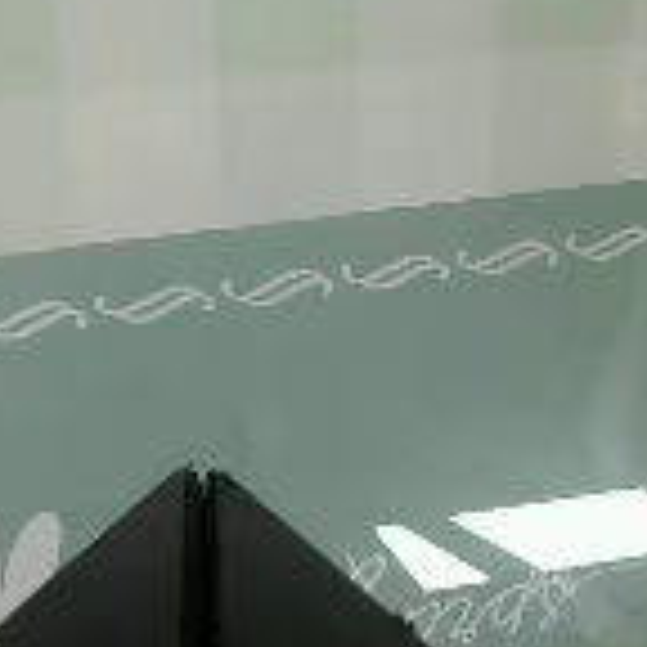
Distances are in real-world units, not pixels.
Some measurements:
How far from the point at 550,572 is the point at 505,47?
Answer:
17.3 cm
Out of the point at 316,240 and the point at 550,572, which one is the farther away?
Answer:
Farther: the point at 550,572
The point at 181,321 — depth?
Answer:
That's 29.4 cm.
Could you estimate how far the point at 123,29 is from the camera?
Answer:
I'd estimate 26.4 cm.
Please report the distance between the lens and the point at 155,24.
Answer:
Looks like 26.6 cm.
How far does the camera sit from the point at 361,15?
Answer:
I'd say 28.4 cm.
